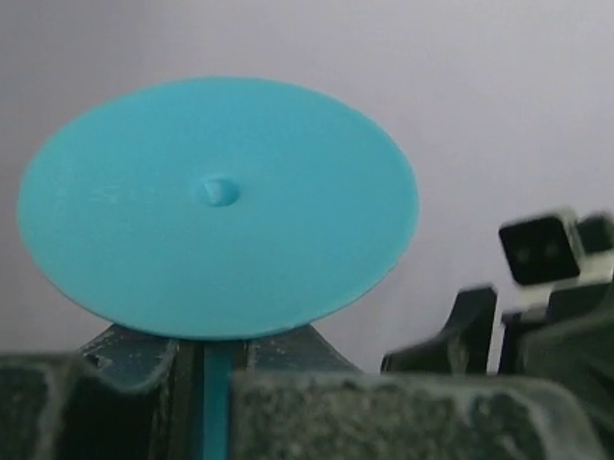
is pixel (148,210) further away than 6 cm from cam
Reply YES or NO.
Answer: YES
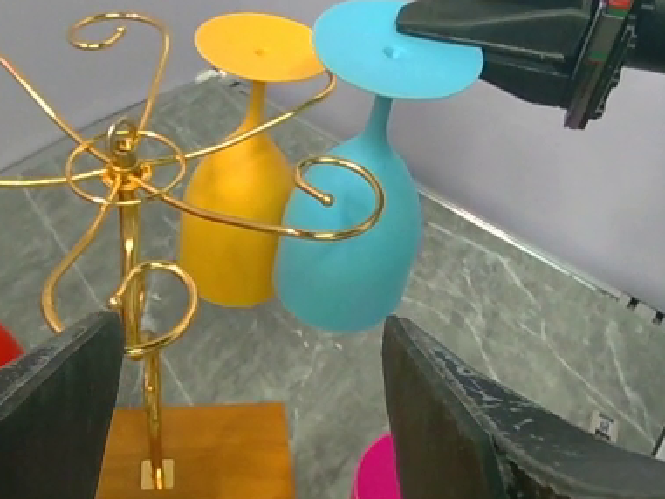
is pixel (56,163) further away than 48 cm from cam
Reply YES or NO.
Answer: YES
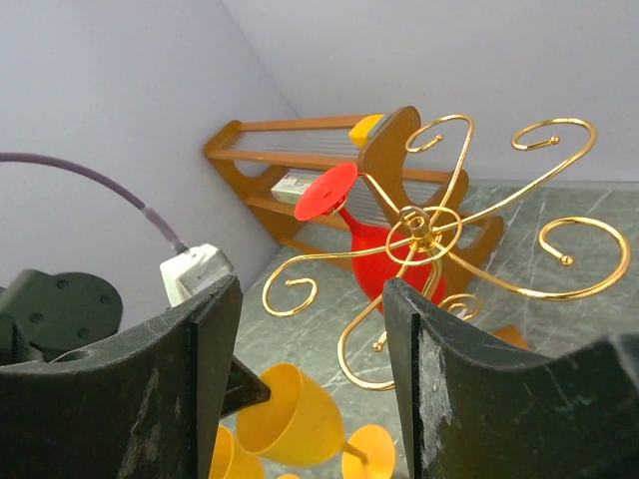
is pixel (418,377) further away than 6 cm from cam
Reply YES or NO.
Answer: YES
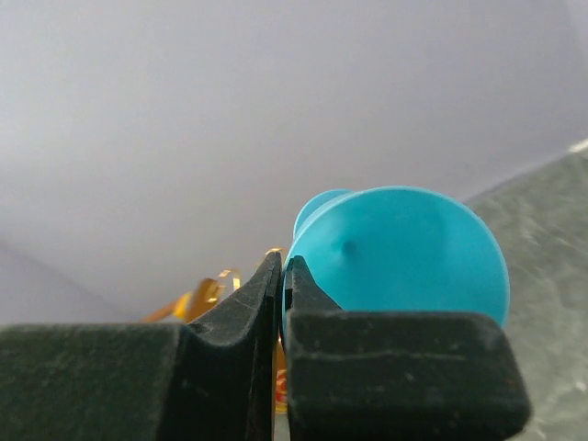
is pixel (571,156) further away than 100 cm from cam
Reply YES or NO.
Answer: NO
